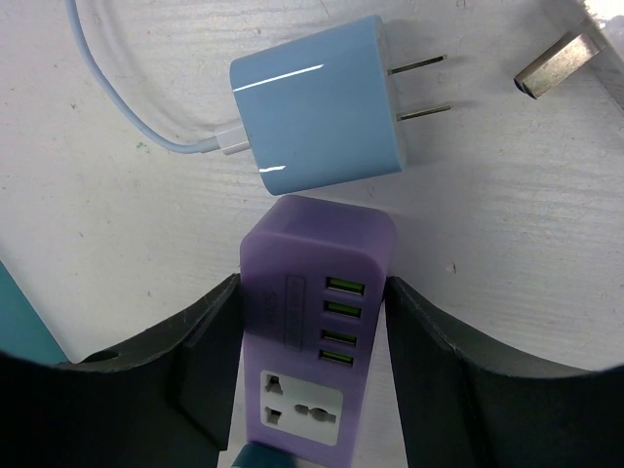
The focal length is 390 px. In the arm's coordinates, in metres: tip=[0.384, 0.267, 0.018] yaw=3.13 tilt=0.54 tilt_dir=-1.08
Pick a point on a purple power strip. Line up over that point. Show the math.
Purple power strip: pixel (315, 257)
Spot straight below the gripper: (316, 286)
Gap right in the image ≈ 0.007 m
Gap up in the image ≈ 0.023 m
Image right, in the arm's axes = (cos(yaw), sin(yaw)) = (cos(3.13), sin(3.13)) = (-1.000, 0.012)
Image up, in the arm's axes = (-sin(yaw), cos(yaw)) = (-0.012, -1.000)
Move = gap right × image right + gap up × image up = 0.007 × (-1.000, 0.012) + 0.023 × (-0.012, -1.000) = (-0.007, -0.023) m
New position = tip + move = (0.384, 0.267) + (-0.007, -0.023) = (0.377, 0.244) m
Length of the move = √((-0.007)² + (-0.023)²) = 0.024 m
Lined up already (within 0.02 m)? 0.024 ≥ 0.02, so no
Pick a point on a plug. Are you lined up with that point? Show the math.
Plug: pixel (315, 95)
Spot straight below the gripper: (316, 286)
Gap right in the image ≈ 0.007 m
Gap up in the image ≈ 0.070 m
Image right, in the arm's axes = (cos(yaw), sin(yaw)) = (cos(3.13), sin(3.13)) = (-1.000, 0.012)
Image up, in the arm's axes = (-sin(yaw), cos(yaw)) = (-0.012, -1.000)
Move = gap right × image right + gap up × image up = 0.007 × (-1.000, 0.012) + 0.070 × (-0.012, -1.000) = (-0.008, -0.070) m
New position = tip + move = (0.384, 0.267) + (-0.008, -0.070) = (0.376, 0.197) m
Length of the move = √((-0.008)² + (-0.070)²) = 0.070 m
Lined up (within 0.02 m)? 0.070 ≥ 0.02, so no
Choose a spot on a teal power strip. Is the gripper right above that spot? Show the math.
Teal power strip: pixel (26, 338)
Spot straight below the gripper: (316, 286)
Gap right in the image ≈ -0.176 m
Gap up in the image ≈ -0.066 m
Image right, in the arm's axes = (cos(yaw), sin(yaw)) = (cos(3.13), sin(3.13)) = (-1.000, 0.012)
Image up, in the arm's axes = (-sin(yaw), cos(yaw)) = (-0.012, -1.000)
Move = gap right × image right + gap up × image up = -0.176 × (-1.000, 0.012) + (-0.066) × (-0.012, -1.000) = (0.177, 0.064) m
New position = tip + move = (0.384, 0.267) + (0.177, 0.064) = (0.561, 0.331) m
Length of the move = √(0.177² + 0.064²) = 0.188 m
Lined up (within 0.02 m)? 0.188 ≥ 0.02, so no
